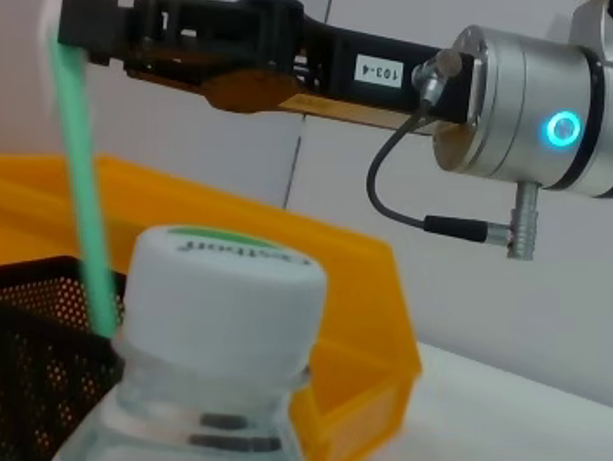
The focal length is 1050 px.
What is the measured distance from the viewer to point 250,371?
0.160 m

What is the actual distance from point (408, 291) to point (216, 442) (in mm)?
696

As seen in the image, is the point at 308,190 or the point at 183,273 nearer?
the point at 183,273

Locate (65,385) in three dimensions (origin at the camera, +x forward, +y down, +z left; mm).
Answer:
(345, 50, 77)

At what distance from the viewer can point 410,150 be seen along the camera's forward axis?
845 millimetres

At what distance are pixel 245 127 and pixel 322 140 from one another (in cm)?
9.8

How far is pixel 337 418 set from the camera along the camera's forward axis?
0.450 m

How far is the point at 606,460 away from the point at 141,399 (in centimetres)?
54.4

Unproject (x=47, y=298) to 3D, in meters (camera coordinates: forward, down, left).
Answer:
(0.408, 0.026, 0.097)

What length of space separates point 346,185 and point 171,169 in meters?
0.193

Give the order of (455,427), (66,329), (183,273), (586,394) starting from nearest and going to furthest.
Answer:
(183,273), (66,329), (455,427), (586,394)

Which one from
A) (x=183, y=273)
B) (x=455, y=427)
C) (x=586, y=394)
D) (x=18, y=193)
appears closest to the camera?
(x=183, y=273)

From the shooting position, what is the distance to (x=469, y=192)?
2.712 feet

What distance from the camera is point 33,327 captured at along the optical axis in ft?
1.137

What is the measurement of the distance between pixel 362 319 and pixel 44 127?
205 millimetres

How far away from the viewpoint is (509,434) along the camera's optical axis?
2.166 feet

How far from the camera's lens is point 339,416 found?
452mm

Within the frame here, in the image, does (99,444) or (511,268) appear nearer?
(99,444)

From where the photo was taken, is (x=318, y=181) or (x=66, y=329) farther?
(x=318, y=181)

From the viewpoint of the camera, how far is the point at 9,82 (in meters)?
0.562

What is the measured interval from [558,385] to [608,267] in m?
0.101

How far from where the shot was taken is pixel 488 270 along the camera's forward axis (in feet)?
2.702

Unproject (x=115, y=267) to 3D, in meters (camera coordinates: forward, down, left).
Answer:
(0.457, 0.016, 0.081)
